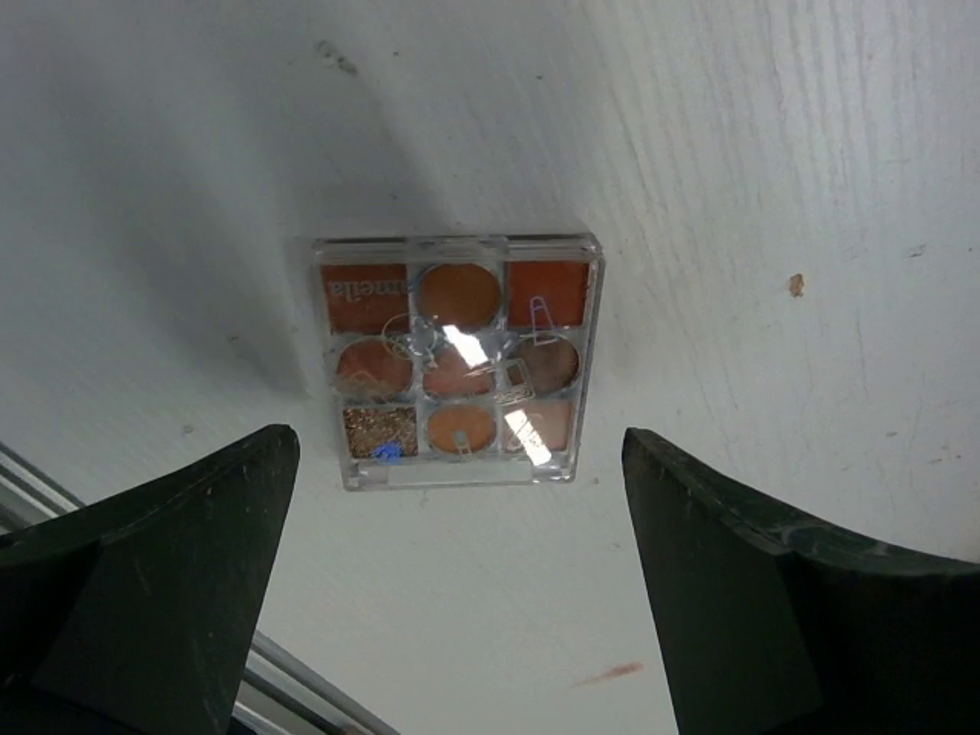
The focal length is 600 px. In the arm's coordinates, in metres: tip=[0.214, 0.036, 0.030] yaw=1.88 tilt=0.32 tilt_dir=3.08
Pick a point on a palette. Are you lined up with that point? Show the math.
Palette: pixel (461, 337)
Going straight down, the gripper lands at: (452, 407)
Offset right in the picture ≈ 0.002 m
Offset up in the picture ≈ 0.022 m
Picture right, in the arm's axes = (cos(yaw), sin(yaw)) = (cos(1.88), sin(1.88)) = (-0.304, 0.953)
Picture up, in the arm's axes = (-sin(yaw), cos(yaw)) = (-0.953, -0.304)
Move = offset right × picture right + offset up × picture up = 0.002 × (-0.304, 0.953) + 0.022 × (-0.953, -0.304) = (-0.022, -0.005) m
Target = tip + move = (0.214, 0.036) + (-0.022, -0.005) = (0.192, 0.031) m
Distance to move = √((-0.022)² + (-0.005)²) = 0.023 m
Lined up (within 0.02 m)? 0.023 ≥ 0.02, so no
